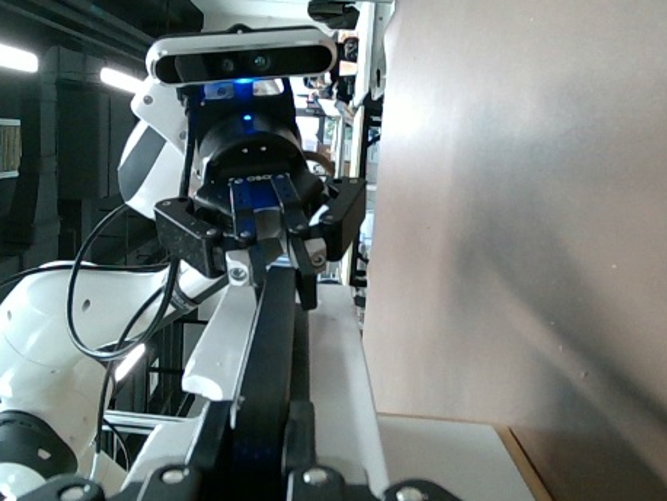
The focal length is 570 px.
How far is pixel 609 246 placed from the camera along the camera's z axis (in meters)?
0.290

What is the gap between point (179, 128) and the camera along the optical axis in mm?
362

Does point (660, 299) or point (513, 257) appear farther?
point (513, 257)

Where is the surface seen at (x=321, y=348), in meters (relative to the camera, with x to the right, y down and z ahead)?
(-0.005, 0.039, 0.228)

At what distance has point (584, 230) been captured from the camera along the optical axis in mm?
317

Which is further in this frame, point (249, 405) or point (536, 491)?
point (536, 491)

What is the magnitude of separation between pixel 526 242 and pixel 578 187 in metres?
0.081

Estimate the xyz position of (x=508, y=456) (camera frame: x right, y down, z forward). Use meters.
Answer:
(0.108, 0.127, 0.359)

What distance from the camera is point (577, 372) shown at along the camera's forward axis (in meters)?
0.315

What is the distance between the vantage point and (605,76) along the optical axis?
0.991 feet

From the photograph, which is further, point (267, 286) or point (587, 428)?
point (587, 428)

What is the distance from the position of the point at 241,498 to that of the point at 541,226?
0.990 ft

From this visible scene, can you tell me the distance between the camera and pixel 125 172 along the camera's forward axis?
423mm

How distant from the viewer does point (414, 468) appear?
33.5 cm

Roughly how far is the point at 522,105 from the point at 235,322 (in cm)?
28.7

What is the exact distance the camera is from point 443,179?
2.190 feet

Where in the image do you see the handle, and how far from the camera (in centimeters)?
[268,331], 18.6 centimeters

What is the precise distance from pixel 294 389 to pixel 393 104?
109.3cm
